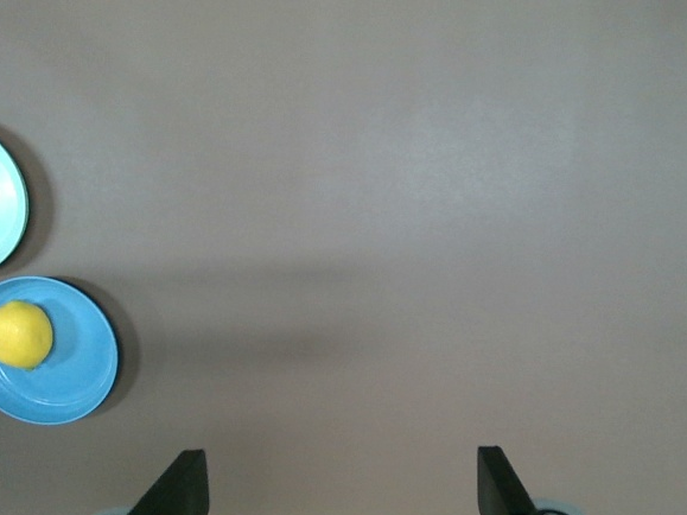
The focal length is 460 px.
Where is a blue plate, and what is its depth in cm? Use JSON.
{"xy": [81, 370], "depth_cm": 60.2}
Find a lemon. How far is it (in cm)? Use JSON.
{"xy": [19, 335], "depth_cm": 54.1}
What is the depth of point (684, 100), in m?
0.55
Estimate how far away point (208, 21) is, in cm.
53.6
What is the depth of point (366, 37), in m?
0.54
